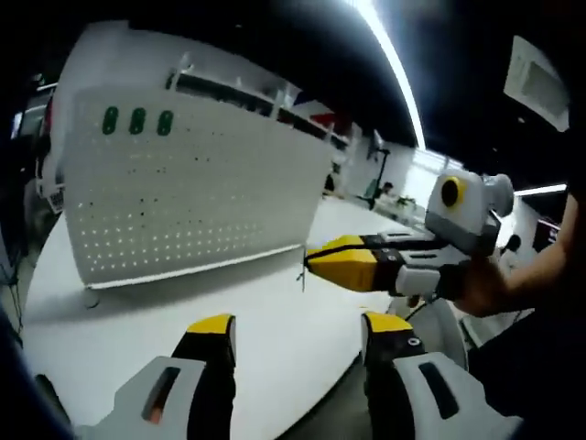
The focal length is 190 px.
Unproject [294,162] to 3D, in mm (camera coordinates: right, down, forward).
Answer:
(-4, -168, 515)

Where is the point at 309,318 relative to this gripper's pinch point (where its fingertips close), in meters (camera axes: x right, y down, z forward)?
(0.032, 0.149, 0.254)

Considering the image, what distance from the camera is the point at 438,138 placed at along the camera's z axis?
144.54 inches

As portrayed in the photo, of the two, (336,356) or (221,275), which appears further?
(221,275)

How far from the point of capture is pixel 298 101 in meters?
3.176

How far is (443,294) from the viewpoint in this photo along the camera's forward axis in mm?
114

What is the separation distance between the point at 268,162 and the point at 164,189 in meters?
0.249

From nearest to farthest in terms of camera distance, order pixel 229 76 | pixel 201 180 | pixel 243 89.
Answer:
pixel 201 180 < pixel 243 89 < pixel 229 76

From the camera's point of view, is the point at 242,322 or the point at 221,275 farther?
the point at 221,275

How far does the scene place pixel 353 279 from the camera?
0.408 ft

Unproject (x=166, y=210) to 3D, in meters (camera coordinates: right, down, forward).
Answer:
(-0.245, -0.026, 0.310)

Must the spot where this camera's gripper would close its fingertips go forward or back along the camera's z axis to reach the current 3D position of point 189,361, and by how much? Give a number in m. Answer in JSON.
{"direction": "back", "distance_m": 0.070}

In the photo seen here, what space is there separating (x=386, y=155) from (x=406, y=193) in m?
3.254

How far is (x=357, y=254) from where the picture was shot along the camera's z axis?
0.422 ft

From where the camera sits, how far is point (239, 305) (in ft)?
1.183

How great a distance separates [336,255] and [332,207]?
1.468 metres

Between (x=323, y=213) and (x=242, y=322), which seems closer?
(x=242, y=322)

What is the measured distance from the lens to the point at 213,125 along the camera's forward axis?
1.017 feet

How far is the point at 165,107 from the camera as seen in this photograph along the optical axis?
0.742ft

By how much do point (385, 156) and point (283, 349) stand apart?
7.608ft

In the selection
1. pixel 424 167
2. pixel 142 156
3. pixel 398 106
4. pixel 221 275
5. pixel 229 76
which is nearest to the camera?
pixel 142 156

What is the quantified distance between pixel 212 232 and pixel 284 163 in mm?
247

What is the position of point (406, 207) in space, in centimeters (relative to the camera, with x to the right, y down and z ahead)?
(212.8, -32.1, 333.0)

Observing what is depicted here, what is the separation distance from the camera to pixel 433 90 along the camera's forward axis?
2.059 metres

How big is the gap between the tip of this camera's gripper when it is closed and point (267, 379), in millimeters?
211

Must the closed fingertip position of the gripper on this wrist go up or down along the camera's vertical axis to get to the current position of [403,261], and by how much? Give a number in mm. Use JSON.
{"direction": "up", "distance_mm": 25}

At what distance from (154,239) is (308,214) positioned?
483 mm
